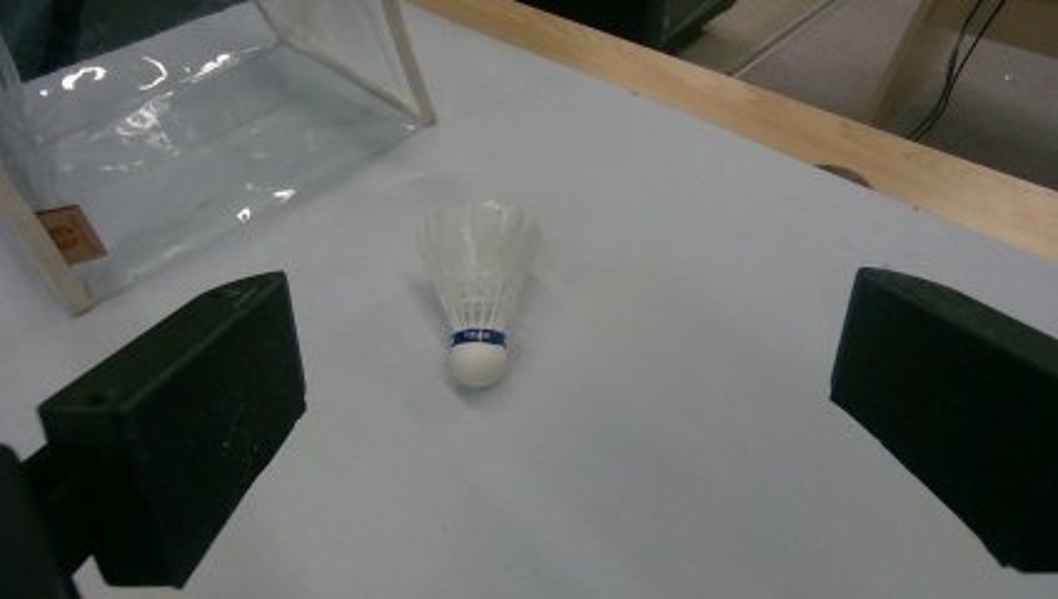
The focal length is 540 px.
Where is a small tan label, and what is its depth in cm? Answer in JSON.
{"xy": [68, 233], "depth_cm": 27.0}
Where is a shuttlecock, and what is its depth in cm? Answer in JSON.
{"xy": [482, 293], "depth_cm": 25.0}
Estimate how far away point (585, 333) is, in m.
0.271
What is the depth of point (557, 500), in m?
0.219
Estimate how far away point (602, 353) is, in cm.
26.2
